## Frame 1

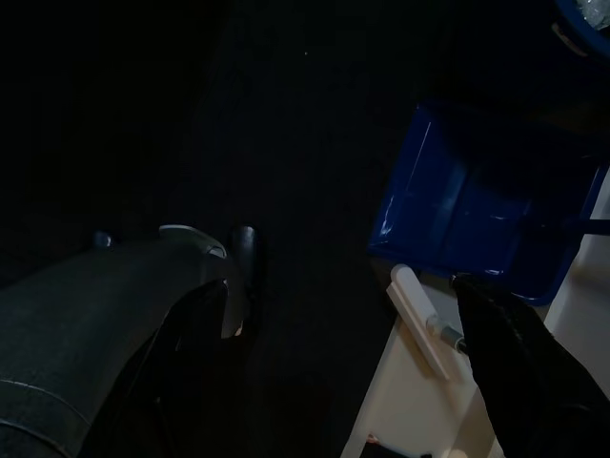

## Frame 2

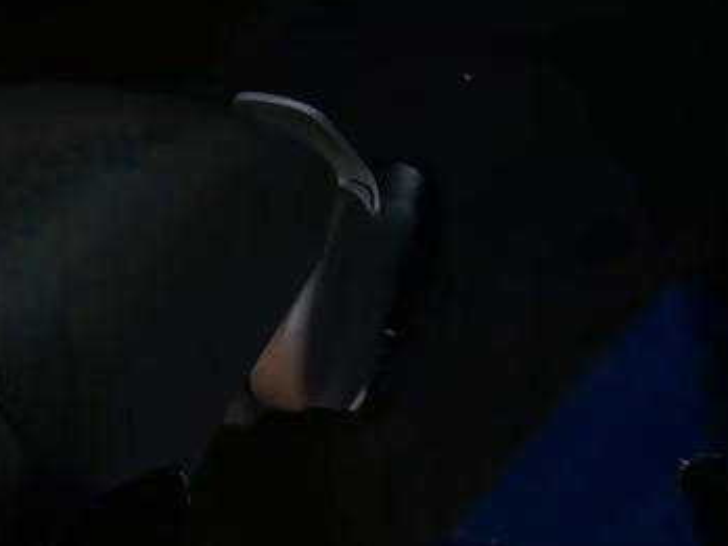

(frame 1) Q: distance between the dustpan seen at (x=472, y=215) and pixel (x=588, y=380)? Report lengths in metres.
Approximately 0.538 meters

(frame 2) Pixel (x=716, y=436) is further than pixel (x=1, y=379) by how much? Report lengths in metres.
Approximately 0.470 meters

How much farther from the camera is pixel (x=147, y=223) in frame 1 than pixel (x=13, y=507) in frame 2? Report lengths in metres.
0.552 meters

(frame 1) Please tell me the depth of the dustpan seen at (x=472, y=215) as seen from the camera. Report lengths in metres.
Approximately 0.569 meters

